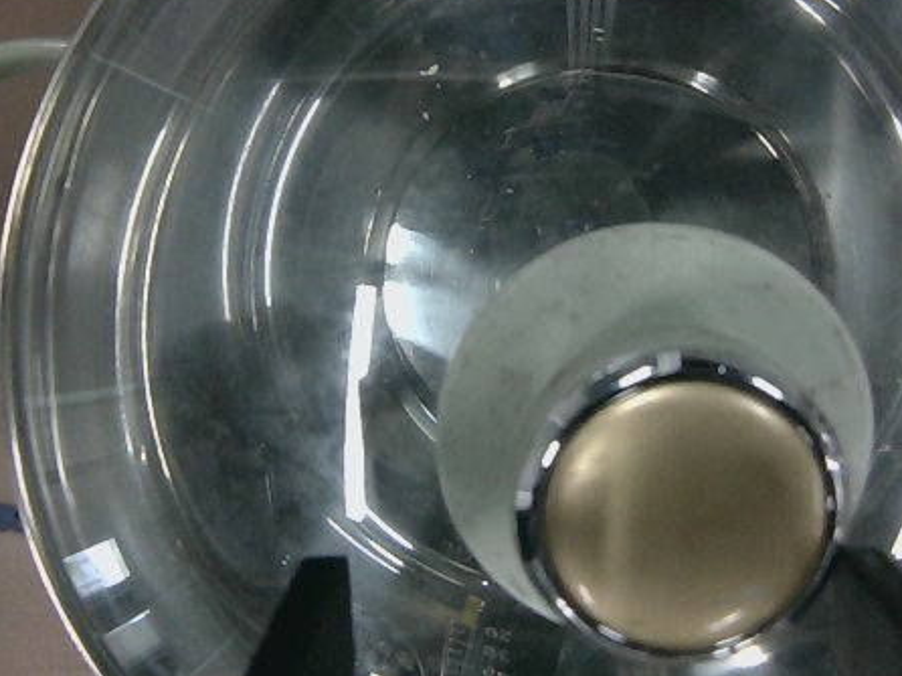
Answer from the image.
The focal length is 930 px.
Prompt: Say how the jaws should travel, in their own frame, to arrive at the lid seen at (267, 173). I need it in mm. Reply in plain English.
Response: 79 millimeters left, 69 millimeters up and 95 millimeters forward in the hand's frame.

